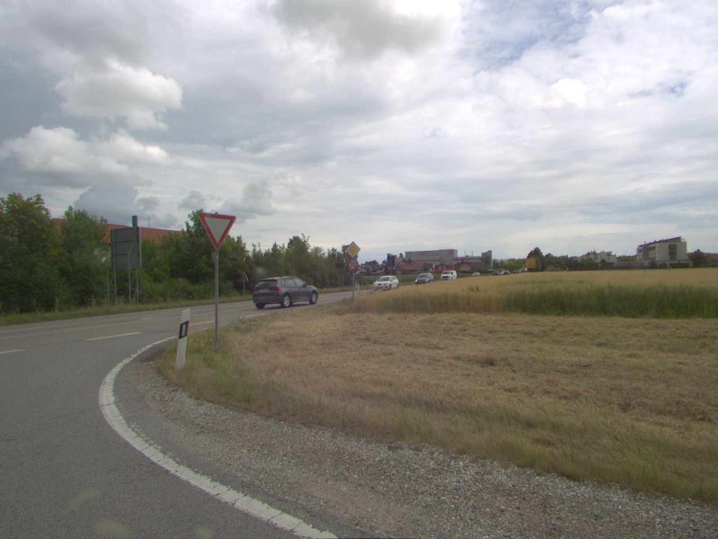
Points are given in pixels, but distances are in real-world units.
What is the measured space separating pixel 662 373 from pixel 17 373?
1032 centimetres

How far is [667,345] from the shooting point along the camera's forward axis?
943 centimetres

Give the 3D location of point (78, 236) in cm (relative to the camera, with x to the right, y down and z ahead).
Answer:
(-2209, -248, 3506)

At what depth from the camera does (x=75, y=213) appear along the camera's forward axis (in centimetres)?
3824

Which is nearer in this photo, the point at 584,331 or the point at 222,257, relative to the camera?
the point at 584,331

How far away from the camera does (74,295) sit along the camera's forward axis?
29.6 m

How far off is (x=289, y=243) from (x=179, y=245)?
89.9 feet

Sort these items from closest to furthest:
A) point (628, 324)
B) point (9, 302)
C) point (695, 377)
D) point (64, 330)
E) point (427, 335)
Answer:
point (695, 377) → point (427, 335) → point (628, 324) → point (64, 330) → point (9, 302)

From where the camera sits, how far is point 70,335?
12505 mm

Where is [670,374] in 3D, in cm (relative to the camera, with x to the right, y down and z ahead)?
(476, 154, 666)

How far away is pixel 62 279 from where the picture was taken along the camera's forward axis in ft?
96.0

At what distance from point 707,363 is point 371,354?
5.99m

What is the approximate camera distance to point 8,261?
30.3 m

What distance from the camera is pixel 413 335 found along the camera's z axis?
1099 centimetres

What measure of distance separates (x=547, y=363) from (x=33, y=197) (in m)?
32.1

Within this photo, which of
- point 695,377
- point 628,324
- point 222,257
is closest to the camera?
point 695,377

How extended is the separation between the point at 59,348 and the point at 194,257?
3383 centimetres

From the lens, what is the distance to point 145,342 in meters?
10.5

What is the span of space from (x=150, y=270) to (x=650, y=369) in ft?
129

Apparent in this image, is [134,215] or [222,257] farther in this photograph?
[222,257]

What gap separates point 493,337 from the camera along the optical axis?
34.8 feet

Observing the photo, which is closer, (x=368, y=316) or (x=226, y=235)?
(x=226, y=235)

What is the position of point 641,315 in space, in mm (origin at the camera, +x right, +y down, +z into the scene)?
(9339, 1452, 14412)
